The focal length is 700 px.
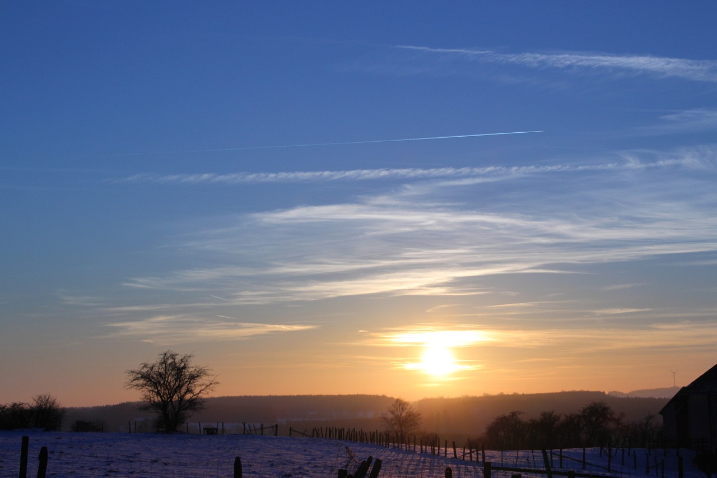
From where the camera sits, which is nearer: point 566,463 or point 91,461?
point 91,461

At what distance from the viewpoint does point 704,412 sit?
62500 mm

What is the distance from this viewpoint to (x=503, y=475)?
4334cm

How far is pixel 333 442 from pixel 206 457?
28889mm

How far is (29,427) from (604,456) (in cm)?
6129

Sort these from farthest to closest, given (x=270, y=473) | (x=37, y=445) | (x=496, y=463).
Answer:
(x=496, y=463) → (x=37, y=445) → (x=270, y=473)

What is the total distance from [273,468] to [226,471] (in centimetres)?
397

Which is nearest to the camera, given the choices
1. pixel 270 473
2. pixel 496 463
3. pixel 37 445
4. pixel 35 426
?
pixel 270 473

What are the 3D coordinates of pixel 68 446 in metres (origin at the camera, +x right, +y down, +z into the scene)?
(-19.16, 13.73, 46.16)

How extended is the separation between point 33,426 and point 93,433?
46.2 feet

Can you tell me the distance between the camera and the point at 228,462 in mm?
42188

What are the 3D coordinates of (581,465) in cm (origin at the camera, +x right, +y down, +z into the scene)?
(1872, 1902, 5856)

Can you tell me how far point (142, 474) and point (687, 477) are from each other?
4249 centimetres

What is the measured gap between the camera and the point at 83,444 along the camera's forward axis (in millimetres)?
50438

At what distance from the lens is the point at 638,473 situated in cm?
5628

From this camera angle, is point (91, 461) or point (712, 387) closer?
point (91, 461)

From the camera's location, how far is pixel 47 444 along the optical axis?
160ft

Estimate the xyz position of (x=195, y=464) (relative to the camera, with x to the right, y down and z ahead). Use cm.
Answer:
(-912, 1266, 3916)

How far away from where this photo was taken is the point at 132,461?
3850 cm

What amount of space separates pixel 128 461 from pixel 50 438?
2291 centimetres

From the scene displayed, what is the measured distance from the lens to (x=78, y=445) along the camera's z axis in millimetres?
48125

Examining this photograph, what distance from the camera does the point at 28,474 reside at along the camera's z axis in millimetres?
28844

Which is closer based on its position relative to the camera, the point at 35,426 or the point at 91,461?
the point at 91,461
